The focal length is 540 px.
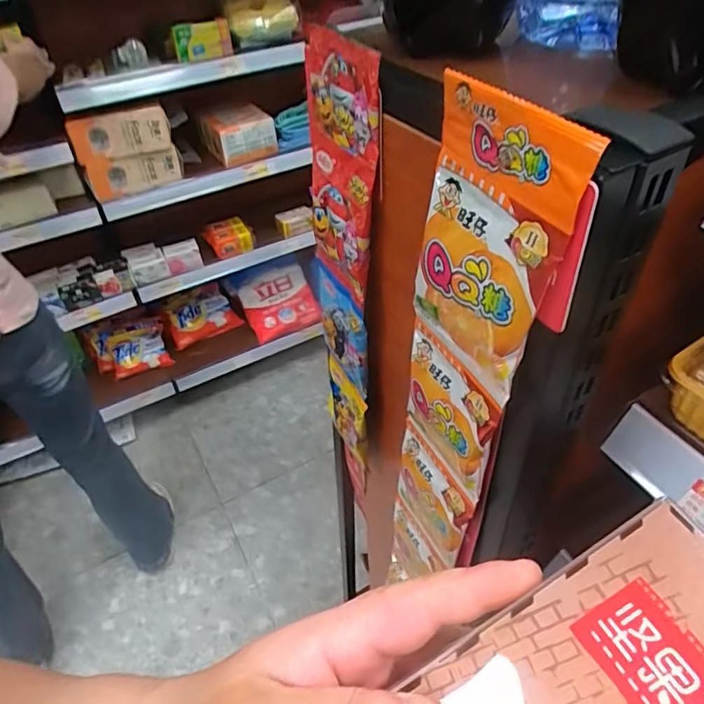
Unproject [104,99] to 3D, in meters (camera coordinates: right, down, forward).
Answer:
(-0.553, -0.565, 1.205)

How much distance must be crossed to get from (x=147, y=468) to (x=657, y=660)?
185.4 centimetres

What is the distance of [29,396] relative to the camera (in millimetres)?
1084

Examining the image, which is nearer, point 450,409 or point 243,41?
point 450,409

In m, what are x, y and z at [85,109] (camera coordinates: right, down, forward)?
(-0.608, -0.552, 1.228)

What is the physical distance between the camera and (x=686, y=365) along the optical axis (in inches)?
12.43

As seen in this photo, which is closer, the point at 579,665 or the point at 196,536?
the point at 579,665

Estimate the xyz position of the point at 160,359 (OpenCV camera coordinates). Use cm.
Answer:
(-68.3, 2.6, 192.4)

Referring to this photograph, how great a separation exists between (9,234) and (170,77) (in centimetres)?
57.9

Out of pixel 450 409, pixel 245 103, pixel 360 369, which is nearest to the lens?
pixel 450 409

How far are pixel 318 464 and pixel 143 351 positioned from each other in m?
0.740

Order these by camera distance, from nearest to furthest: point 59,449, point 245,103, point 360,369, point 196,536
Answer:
point 360,369
point 59,449
point 245,103
point 196,536

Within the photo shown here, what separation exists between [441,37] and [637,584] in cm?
34.8

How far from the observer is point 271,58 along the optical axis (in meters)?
1.307

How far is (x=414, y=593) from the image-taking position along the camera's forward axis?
0.206 meters

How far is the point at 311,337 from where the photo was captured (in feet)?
6.574

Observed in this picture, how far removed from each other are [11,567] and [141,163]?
39.49 inches

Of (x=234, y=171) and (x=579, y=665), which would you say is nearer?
(x=579, y=665)

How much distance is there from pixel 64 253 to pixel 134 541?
0.825m

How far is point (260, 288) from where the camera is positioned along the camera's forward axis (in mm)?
2055

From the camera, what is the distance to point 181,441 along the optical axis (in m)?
1.901

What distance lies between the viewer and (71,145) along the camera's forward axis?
1.301 meters

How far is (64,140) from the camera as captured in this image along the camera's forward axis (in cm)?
128.0
